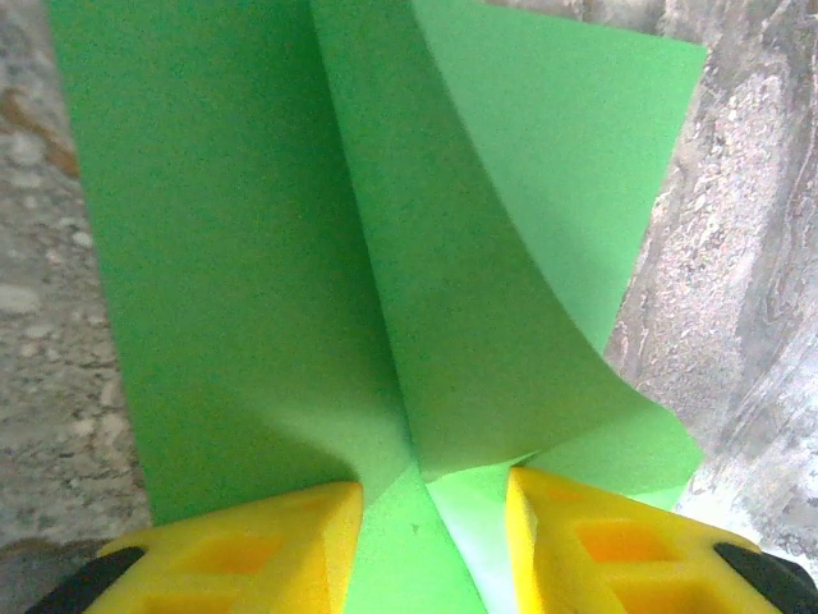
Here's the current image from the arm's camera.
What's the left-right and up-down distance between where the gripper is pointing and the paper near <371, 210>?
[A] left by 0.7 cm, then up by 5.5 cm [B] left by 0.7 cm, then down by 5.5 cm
A
